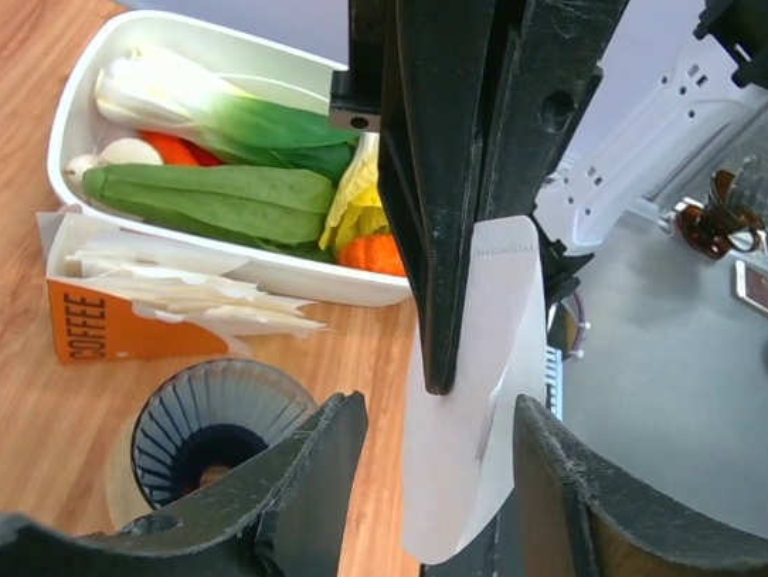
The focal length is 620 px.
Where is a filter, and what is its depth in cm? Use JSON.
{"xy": [228, 407], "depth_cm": 35.2}
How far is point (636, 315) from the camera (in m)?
0.767
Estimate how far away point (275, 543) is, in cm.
7.7
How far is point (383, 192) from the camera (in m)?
0.198
